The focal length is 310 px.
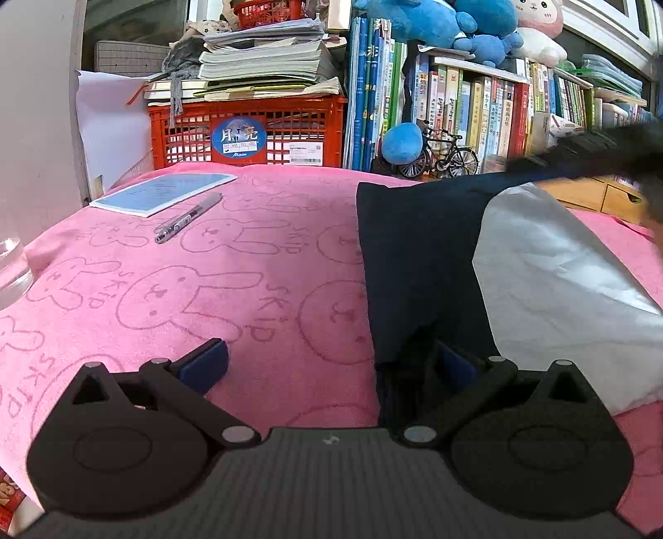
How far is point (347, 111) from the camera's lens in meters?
0.479

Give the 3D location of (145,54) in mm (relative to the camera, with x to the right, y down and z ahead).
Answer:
(-365, -421, 417)

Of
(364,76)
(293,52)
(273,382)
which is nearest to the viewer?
(273,382)

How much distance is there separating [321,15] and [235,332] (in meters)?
0.538

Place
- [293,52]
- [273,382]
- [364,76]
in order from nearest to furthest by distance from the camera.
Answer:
[273,382] → [293,52] → [364,76]

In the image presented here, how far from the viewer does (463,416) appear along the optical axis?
63mm

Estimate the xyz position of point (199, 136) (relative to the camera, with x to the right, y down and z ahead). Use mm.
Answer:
(-243, -245, 499)

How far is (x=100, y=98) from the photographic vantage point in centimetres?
33.1

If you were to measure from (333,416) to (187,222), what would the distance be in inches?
9.95

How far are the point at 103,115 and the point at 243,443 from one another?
0.538 m

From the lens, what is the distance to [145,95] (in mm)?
439

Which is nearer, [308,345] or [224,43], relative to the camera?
[308,345]

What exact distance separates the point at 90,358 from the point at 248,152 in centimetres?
45.6

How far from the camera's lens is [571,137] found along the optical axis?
0.383ft

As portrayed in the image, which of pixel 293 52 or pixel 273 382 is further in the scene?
pixel 293 52

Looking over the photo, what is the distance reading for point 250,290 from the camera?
20.5 centimetres

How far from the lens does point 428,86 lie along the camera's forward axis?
18.80 inches

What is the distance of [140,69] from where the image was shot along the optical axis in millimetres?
417

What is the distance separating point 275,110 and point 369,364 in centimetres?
46.0

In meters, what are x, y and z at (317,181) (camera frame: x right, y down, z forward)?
(-0.020, -0.129, 0.444)

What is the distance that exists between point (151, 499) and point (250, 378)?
0.355 feet

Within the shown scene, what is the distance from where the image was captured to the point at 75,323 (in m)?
0.157

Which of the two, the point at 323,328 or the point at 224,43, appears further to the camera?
the point at 224,43
